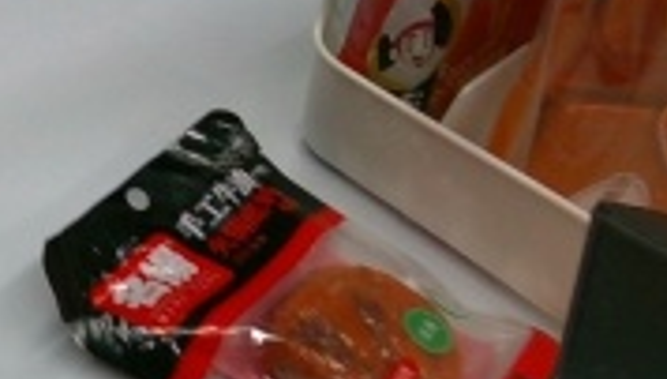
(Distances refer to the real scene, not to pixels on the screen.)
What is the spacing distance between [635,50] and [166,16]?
21.8 centimetres

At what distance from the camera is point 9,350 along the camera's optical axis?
0.237m

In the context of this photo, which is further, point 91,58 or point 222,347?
point 91,58

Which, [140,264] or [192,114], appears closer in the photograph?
[140,264]

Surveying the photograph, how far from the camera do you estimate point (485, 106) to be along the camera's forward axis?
0.306 metres

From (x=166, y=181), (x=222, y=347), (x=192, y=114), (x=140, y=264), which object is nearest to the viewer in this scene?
(x=222, y=347)

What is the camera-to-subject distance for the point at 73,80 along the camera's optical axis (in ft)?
1.133

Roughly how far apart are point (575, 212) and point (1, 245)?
0.620 feet

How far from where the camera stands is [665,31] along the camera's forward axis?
0.266 meters

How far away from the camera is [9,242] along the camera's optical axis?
10.60 inches

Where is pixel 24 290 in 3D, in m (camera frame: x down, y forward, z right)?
(0.033, 0.256, -0.102)

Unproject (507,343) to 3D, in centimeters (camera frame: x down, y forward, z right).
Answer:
(5.2, 28.6, 5.6)

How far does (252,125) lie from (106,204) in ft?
0.323

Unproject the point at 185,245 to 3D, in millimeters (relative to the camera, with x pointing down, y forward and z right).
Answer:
(19, 276, -51)

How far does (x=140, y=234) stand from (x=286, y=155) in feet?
0.294

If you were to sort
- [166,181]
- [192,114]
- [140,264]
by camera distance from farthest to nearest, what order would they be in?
[192,114]
[166,181]
[140,264]

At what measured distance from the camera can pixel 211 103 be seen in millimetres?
358

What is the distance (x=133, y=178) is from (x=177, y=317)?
2.50 inches

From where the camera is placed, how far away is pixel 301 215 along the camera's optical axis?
0.305m

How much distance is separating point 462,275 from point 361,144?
62mm

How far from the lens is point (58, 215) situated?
28.4cm

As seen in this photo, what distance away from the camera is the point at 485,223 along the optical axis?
0.991 feet
